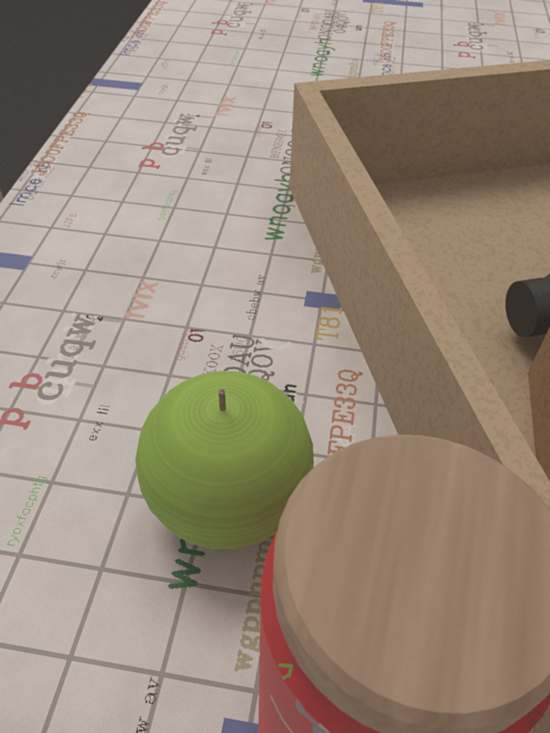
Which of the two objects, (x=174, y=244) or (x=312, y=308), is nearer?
(x=312, y=308)

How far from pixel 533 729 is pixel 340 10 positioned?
0.661 metres

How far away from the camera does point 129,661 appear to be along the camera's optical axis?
0.252 meters

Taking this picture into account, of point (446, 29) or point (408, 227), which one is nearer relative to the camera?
point (408, 227)

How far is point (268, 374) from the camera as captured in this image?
13.75 inches

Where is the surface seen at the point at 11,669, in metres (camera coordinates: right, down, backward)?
(-0.099, 0.115, -0.250)

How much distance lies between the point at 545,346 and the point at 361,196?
0.385 feet

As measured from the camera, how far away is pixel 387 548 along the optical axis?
129 millimetres

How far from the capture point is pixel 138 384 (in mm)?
343

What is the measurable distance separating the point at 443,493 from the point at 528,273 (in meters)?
0.304

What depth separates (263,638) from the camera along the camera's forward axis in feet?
0.462

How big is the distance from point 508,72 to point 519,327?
0.603 feet

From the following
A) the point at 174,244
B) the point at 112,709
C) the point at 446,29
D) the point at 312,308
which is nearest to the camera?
the point at 112,709

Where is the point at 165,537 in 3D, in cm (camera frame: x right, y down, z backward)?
(-4.8, 7.4, -28.7)

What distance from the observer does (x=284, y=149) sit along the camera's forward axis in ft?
1.631

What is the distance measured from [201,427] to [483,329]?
19.7 cm

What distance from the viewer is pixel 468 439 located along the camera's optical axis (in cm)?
24.9

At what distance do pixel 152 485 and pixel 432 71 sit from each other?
0.326m

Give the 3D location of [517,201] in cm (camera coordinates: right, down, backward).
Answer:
(16.7, -11.3, -45.4)

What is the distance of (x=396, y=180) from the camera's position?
1.526 ft

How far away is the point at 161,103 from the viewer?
539mm

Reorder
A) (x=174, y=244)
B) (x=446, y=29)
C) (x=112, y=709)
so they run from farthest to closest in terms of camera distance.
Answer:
(x=446, y=29), (x=174, y=244), (x=112, y=709)

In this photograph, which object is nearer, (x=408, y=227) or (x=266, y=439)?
(x=266, y=439)
